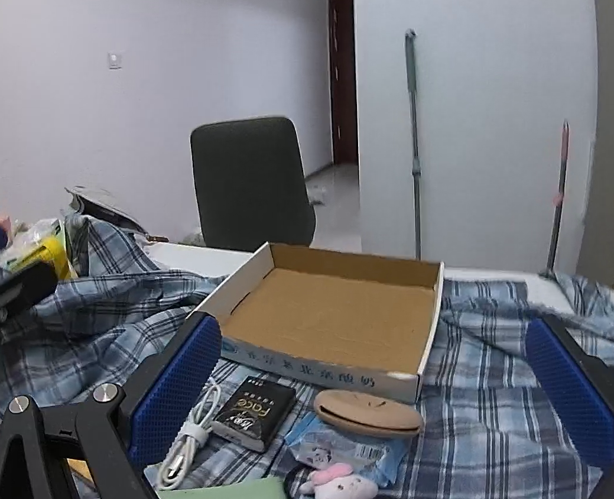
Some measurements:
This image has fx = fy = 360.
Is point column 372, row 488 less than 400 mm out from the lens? yes
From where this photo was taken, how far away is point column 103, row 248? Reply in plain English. 417 mm.
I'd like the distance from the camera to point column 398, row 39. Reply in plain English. 1189 mm or so.
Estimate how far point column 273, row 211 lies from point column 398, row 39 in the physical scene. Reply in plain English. My estimate is 809 mm.
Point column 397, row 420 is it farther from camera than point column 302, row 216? no
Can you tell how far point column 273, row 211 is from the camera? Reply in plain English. 1239 mm from the camera.
